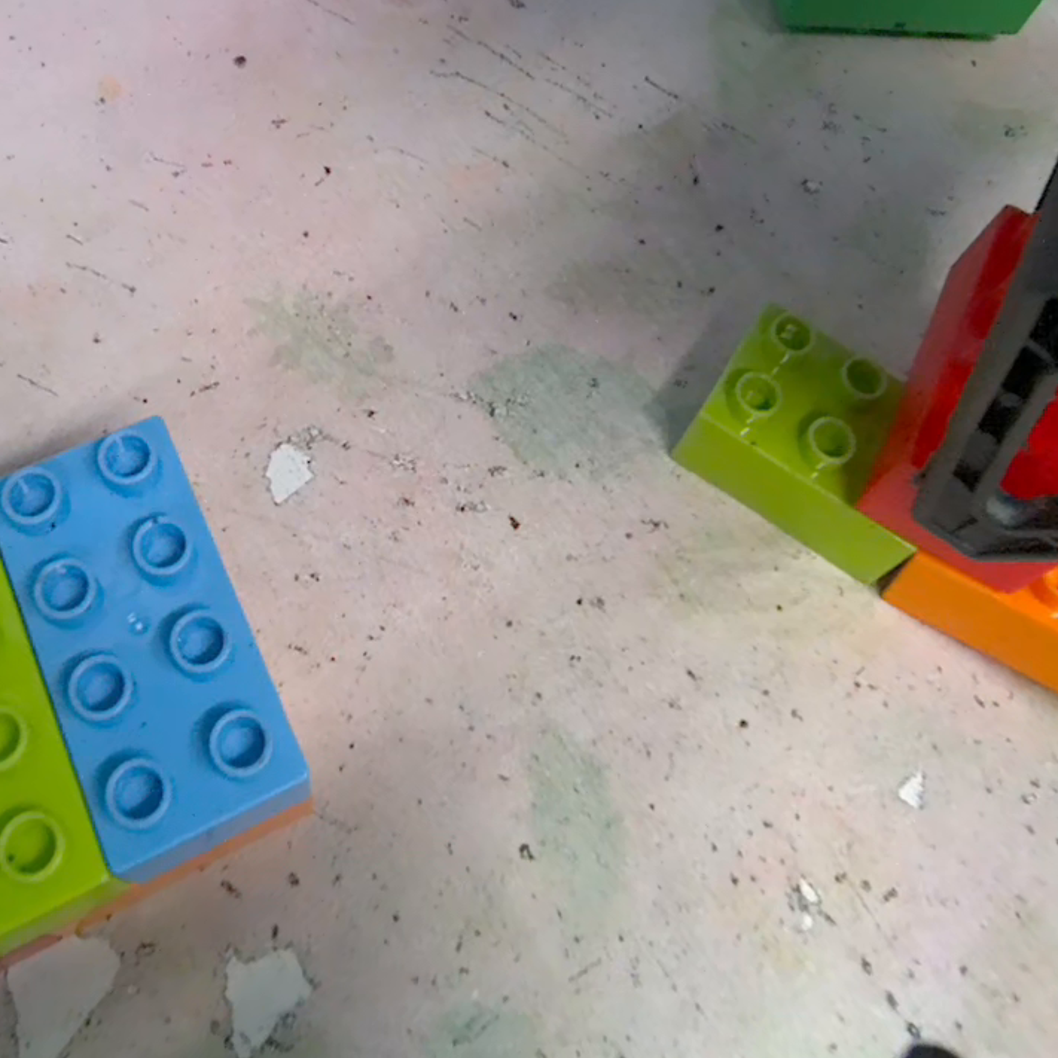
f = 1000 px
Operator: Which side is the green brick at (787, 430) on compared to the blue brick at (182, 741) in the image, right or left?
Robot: right
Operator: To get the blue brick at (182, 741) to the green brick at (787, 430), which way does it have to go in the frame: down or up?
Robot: up
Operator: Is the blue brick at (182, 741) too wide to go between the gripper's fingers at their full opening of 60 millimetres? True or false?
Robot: false
